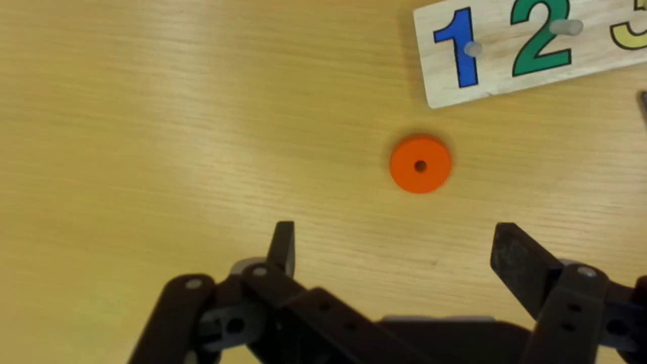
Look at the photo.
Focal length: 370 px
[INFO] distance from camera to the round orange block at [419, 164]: 0.233 m.
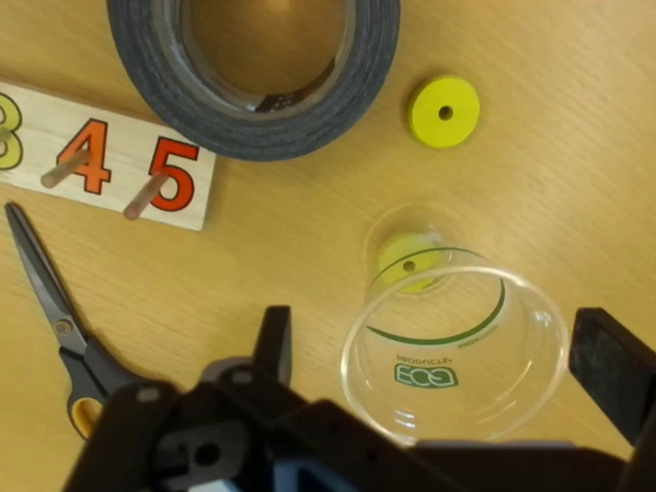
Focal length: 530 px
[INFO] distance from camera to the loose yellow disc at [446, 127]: 0.273 m.
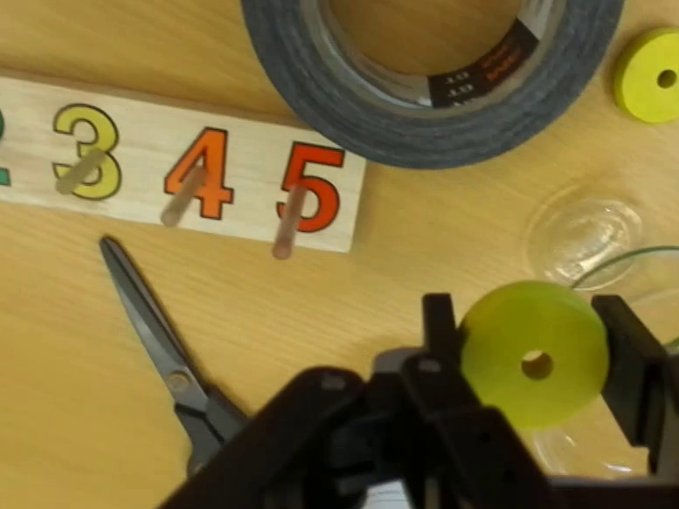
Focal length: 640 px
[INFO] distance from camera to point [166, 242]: 0.302 m.
